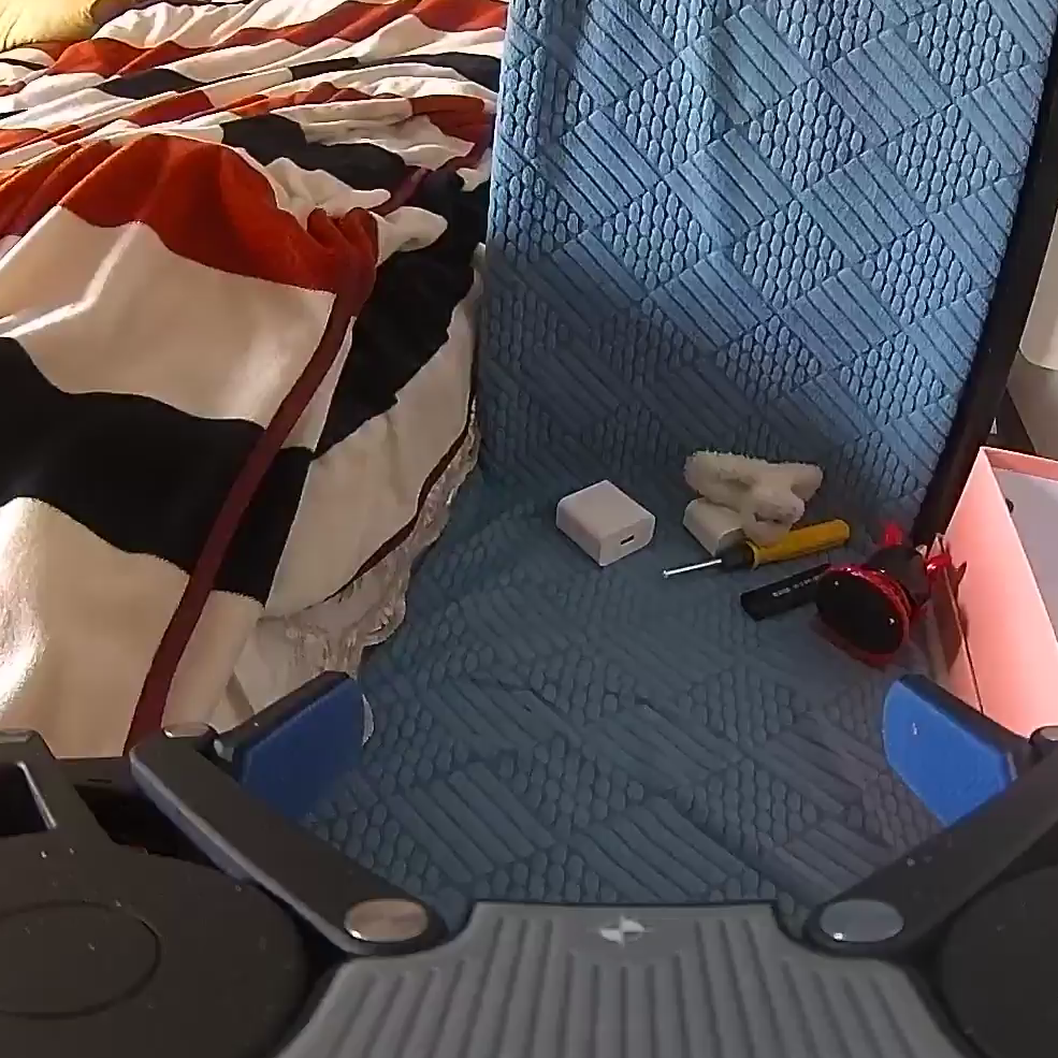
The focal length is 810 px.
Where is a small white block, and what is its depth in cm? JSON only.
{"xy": [600, 520], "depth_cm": 56.7}
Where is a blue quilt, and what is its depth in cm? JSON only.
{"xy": [779, 44], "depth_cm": 45.4}
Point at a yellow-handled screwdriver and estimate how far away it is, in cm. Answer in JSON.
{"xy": [809, 539], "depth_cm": 59.4}
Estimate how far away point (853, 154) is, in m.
0.482
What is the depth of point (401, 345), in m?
0.485
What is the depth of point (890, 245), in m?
0.508
